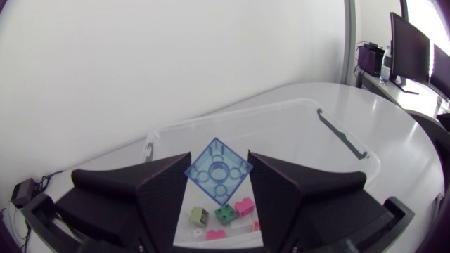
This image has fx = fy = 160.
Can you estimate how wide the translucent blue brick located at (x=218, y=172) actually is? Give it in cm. About 3.1cm
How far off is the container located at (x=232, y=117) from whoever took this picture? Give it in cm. About 24.6cm
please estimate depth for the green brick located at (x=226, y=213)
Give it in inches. About 9.8in
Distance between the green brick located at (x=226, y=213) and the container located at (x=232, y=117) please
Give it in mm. About 177mm
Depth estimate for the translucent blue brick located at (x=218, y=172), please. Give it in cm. About 9.1cm
